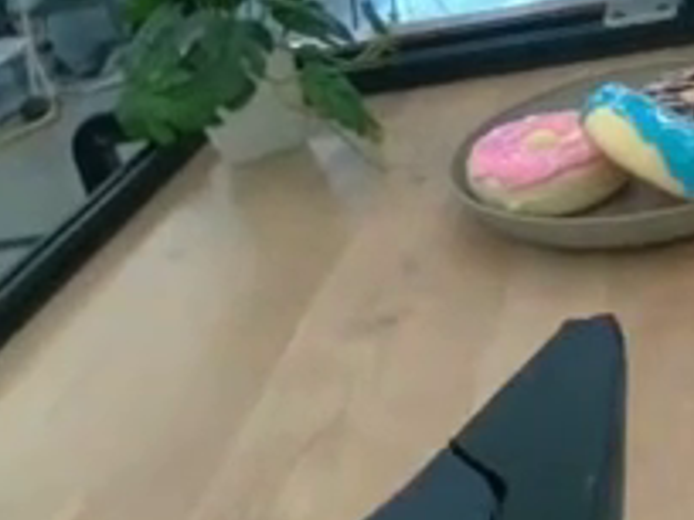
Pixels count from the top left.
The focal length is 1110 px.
Operator: How long would a straight line from the spot at (45, 73) to the spot at (18, 212) be?
A: 5 feet B: 3 feet C: 1 foot
Robot: B
Operator: Tell me how far into the scene the spot at (18, 212) sits, measured from the camera.
A: 10 feet B: 6 feet
Robot: A
Operator: depth of the spot at (45, 73)
A: 22 feet B: 13 feet C: 4 feet D: 7 feet
Robot: B
Operator: Which one is closer up, the spot at (5, 1) or the spot at (171, 514)?
A: the spot at (171, 514) B: the spot at (5, 1)
Robot: A
